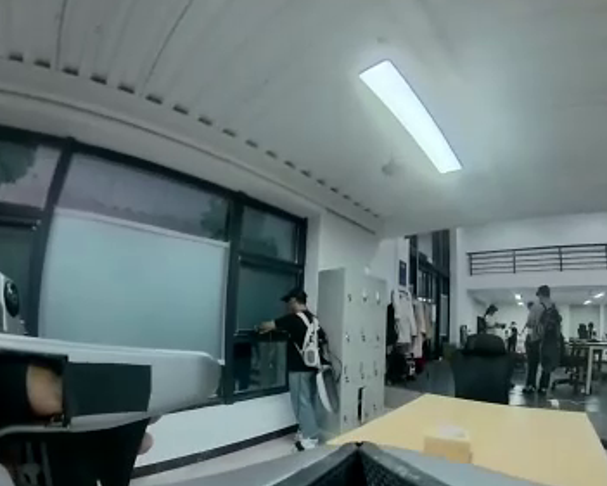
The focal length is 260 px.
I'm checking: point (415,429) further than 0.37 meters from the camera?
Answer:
yes
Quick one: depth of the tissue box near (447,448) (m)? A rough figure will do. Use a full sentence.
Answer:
The picture puts the tissue box near (447,448) at a depth of 0.6 meters.
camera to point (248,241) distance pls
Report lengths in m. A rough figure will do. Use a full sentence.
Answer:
From where the picture was taken, point (248,241) is about 2.9 meters away.
